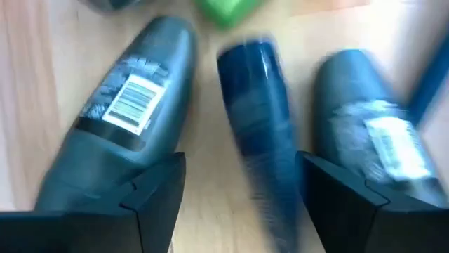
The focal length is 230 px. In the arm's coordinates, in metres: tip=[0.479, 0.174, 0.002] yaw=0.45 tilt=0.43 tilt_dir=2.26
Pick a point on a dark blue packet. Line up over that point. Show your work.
Dark blue packet: pixel (256, 120)
Spot straight below the gripper: (245, 163)
Offset right in the image ≈ 0.005 m
Offset up in the image ≈ 0.020 m
Image right, in the arm's axes = (cos(yaw), sin(yaw)) = (cos(0.45), sin(0.45)) = (0.900, 0.435)
Image up, in the arm's axes = (-sin(yaw), cos(yaw)) = (-0.435, 0.900)
Move = offset right × image right + offset up × image up = 0.005 × (0.900, 0.435) + 0.020 × (-0.435, 0.900) = (-0.004, 0.020) m
Target = tip + move = (0.479, 0.174) + (-0.004, 0.020) = (0.475, 0.194) m
Distance to move = √((-0.004)² + 0.020²) = 0.02040 m
Already lined up (within 0.02 m)? 0.02040 ≥ 0.02, so no
